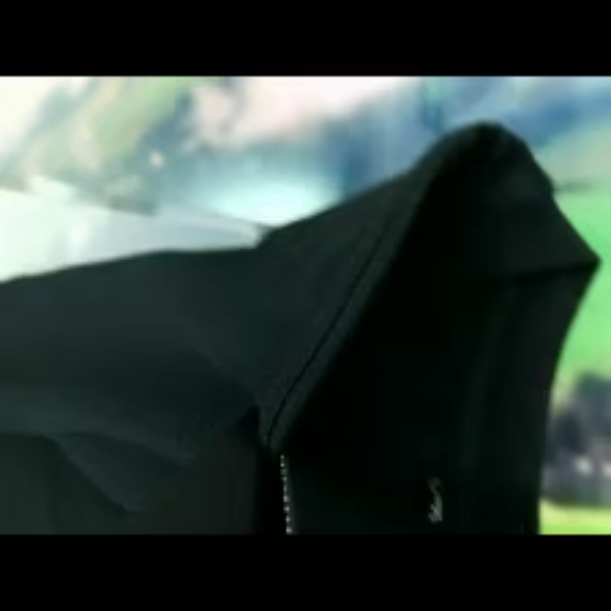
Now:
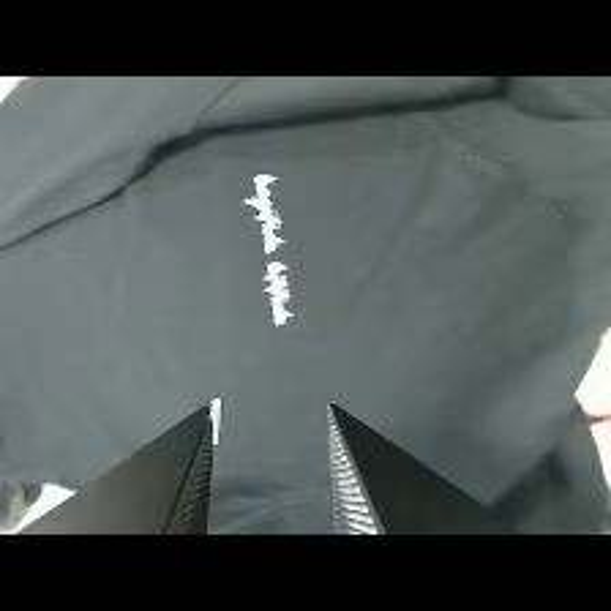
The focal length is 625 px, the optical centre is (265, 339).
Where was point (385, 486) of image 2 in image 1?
on the gripper
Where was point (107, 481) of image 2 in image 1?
on the gripper
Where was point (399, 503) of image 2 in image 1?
on the gripper
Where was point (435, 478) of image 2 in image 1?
on the gripper
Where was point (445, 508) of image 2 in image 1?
on the gripper
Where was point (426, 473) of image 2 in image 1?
on the gripper
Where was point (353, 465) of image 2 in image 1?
on the gripper
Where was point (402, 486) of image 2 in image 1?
on the gripper
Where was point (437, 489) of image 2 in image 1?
on the gripper
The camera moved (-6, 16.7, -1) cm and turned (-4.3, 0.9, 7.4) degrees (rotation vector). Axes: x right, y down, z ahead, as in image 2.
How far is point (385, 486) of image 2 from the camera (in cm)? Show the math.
In image 1: it moves with the camera, so can't triangulate
Depth ≈ 14.0 cm
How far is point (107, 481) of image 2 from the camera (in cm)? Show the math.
In image 1: it moves with the camera, so can't triangulate
Depth ≈ 14.1 cm
